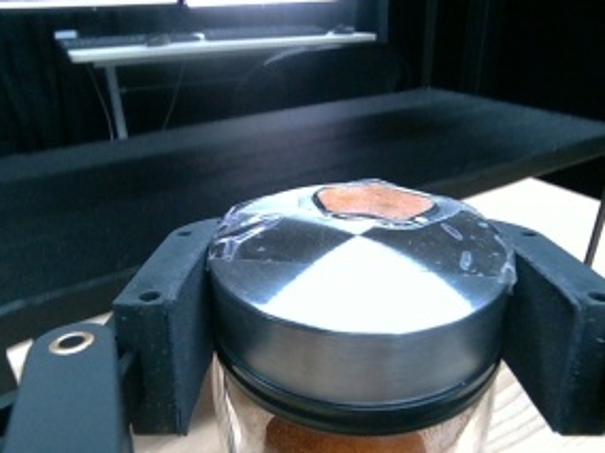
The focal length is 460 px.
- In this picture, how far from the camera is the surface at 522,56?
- about 1309 millimetres
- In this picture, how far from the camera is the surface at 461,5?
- about 1374 millimetres
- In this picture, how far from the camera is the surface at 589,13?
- about 1128 millimetres
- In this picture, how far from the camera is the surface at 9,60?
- about 1817 millimetres
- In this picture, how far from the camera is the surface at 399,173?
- about 232 millimetres
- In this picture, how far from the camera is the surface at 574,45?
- about 1177 millimetres
